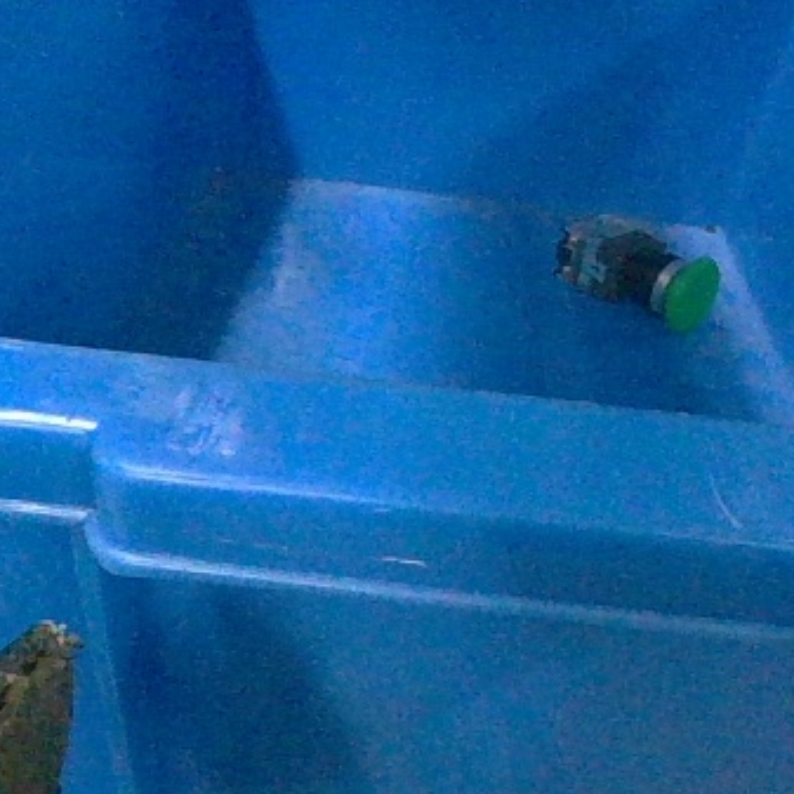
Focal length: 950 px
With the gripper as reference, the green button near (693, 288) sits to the right.
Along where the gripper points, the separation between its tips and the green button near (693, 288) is 35.8 cm.
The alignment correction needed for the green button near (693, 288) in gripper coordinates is 13.8 cm right and 9.1 cm down.
